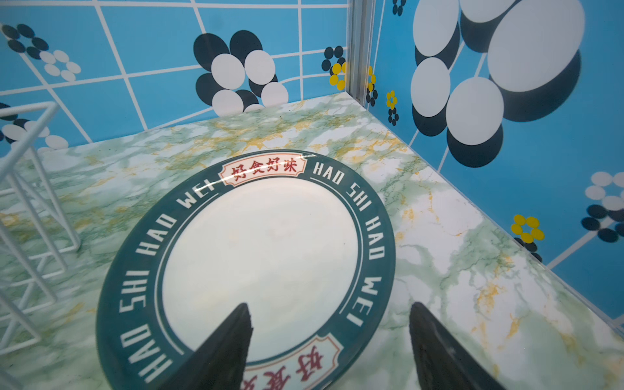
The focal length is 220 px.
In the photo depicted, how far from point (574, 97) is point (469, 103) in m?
0.099

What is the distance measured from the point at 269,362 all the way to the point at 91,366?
137 millimetres

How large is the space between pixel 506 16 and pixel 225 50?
395 millimetres

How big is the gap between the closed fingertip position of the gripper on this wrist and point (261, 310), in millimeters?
76

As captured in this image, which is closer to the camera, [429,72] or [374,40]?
[429,72]

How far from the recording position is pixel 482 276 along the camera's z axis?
0.622 feet

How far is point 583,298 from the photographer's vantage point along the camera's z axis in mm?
215

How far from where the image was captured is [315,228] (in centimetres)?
19.0

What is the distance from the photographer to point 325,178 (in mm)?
215

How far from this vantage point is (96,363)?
0.497 ft

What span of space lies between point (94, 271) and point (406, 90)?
453 millimetres

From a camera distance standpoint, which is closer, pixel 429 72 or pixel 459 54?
pixel 459 54

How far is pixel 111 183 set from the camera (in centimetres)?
27.4

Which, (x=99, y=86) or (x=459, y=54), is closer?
(x=459, y=54)

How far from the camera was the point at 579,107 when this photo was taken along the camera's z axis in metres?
0.190

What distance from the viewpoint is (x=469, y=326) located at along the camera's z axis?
16.4 centimetres

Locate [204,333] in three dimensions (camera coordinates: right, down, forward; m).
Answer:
(-0.078, 0.084, 0.134)

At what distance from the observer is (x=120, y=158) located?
0.310 metres

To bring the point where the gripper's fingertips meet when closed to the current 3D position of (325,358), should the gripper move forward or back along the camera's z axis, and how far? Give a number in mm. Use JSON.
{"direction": "forward", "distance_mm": 21}

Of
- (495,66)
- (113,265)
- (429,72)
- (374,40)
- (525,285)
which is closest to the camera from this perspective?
(113,265)

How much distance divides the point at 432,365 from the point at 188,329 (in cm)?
14.1

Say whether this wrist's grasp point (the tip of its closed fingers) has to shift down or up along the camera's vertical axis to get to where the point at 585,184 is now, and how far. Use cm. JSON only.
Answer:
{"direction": "up", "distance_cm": 5.4}

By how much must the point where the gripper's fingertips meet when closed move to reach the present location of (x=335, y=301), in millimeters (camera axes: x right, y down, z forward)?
(5, 19, 49)

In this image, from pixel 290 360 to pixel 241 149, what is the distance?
0.889 ft

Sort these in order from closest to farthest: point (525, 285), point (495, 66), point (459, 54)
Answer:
point (525, 285)
point (495, 66)
point (459, 54)

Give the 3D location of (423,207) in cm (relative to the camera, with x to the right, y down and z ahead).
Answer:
(10.3, 1.9, 24.2)

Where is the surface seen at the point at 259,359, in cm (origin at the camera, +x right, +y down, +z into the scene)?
(-4.0, 9.0, 12.2)
